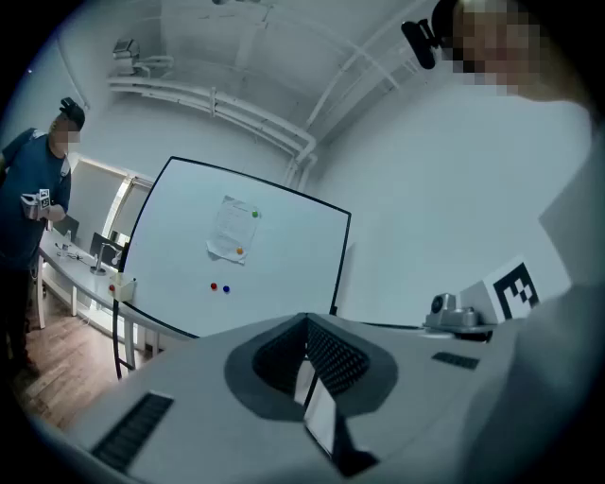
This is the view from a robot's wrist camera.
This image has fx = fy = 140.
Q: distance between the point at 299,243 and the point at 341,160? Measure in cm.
Straight line: 140.2 cm.
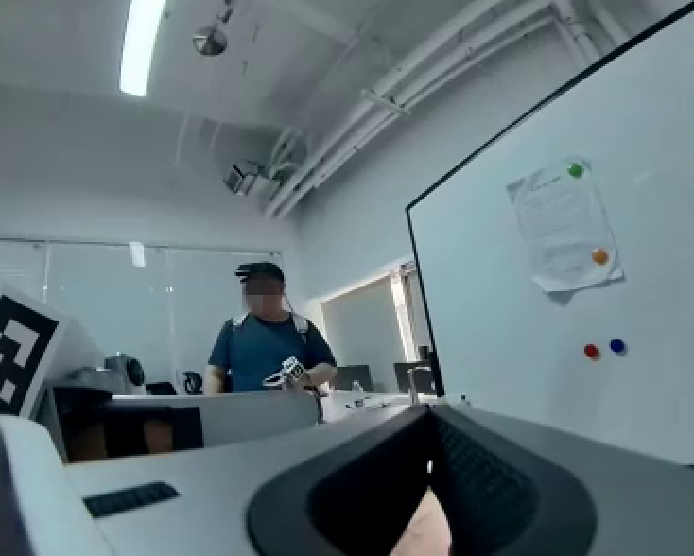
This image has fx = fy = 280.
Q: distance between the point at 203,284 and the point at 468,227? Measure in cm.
Straight line: 266.6 cm.
